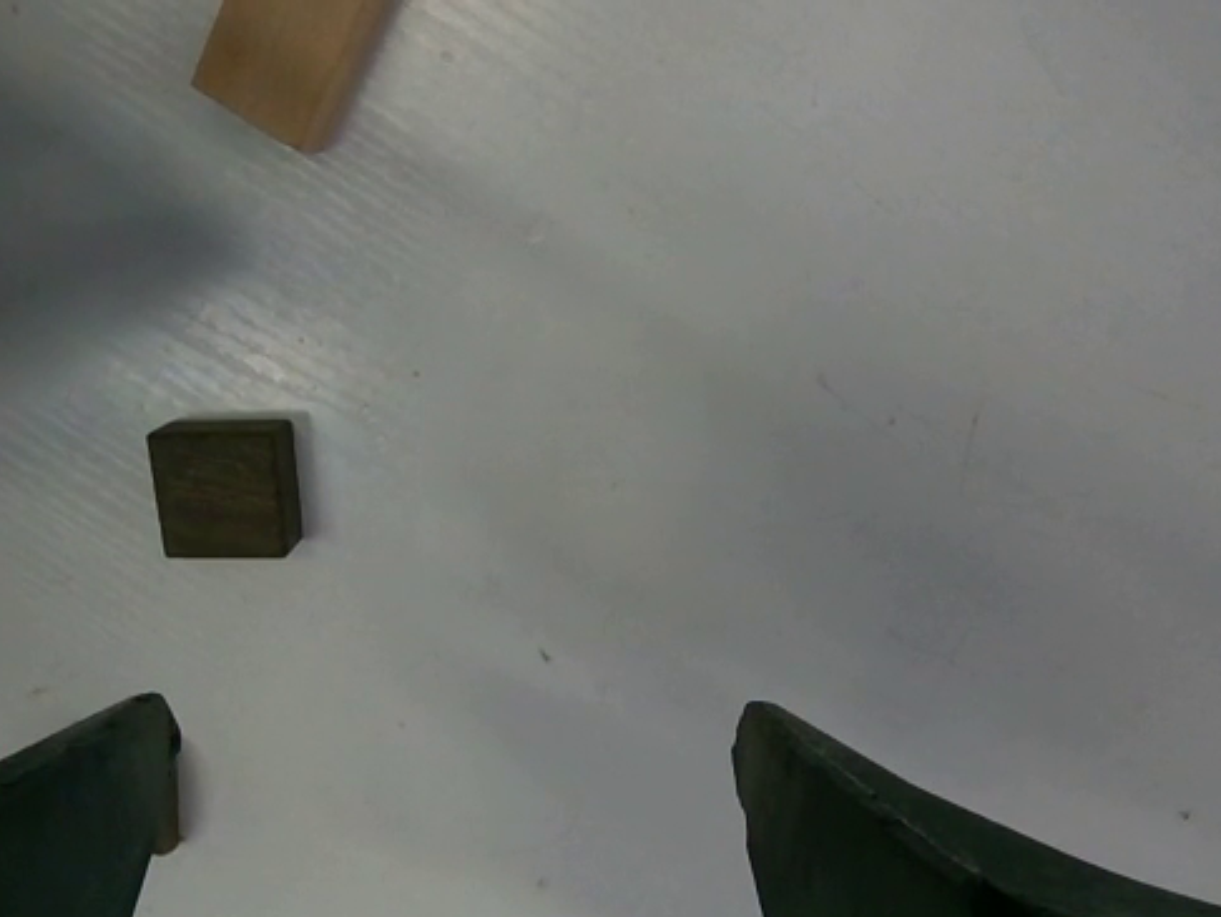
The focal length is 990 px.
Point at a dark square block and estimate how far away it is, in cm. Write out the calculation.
Position in the image: (222, 471)
Edge pixels: (154, 488), (297, 488)
Size in the image = 297 − 154 = 143 px
True size ≈ 3.3 cm
Depth = focal length × true size / size in the image = 990 × 3.3 / 143 = 22.8 cm
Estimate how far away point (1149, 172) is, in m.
0.194
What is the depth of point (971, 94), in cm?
19.2
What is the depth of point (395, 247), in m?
0.214
